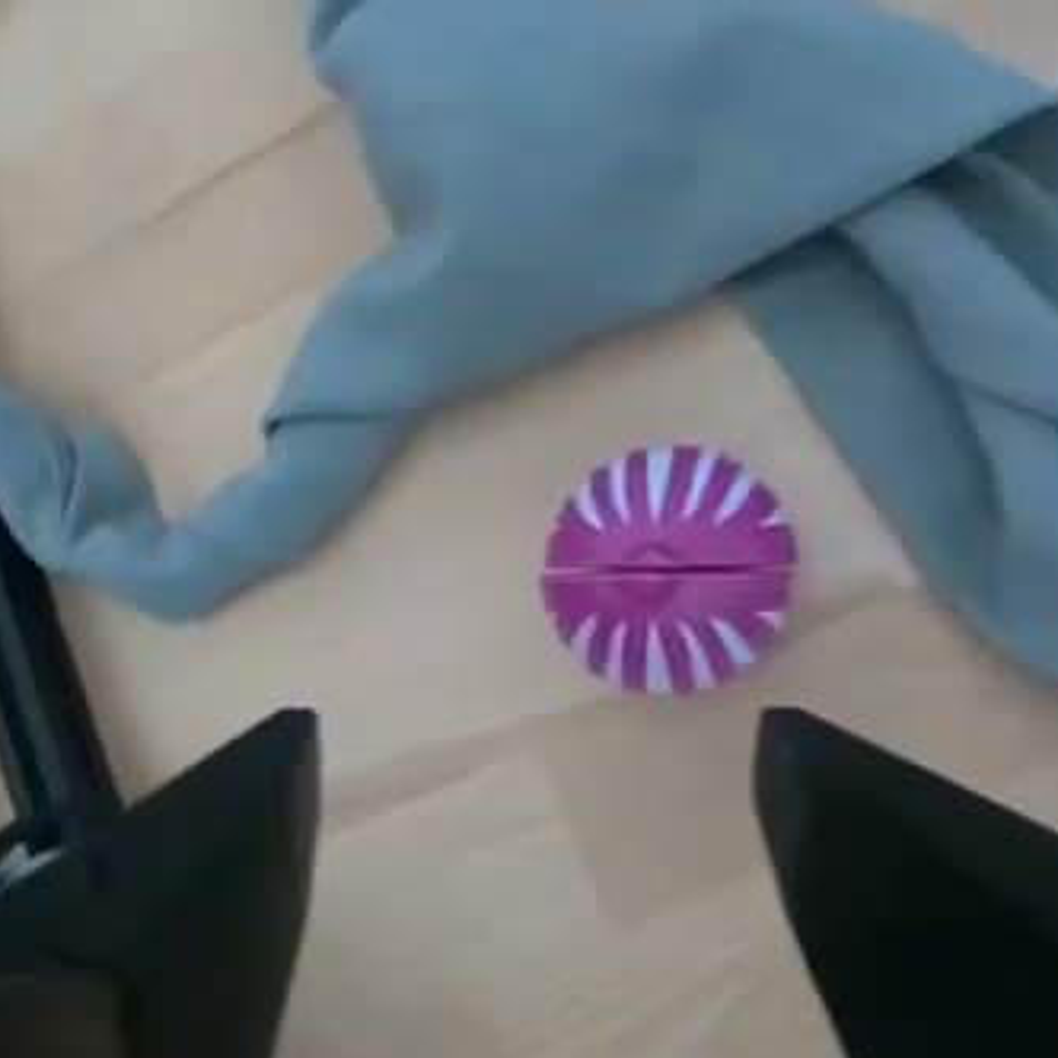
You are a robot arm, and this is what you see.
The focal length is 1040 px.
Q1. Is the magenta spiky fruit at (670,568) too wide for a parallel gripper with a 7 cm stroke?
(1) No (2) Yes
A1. 1

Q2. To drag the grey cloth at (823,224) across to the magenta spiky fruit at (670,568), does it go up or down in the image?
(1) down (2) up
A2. 1

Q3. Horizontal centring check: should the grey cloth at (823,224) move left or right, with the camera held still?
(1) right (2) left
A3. 2

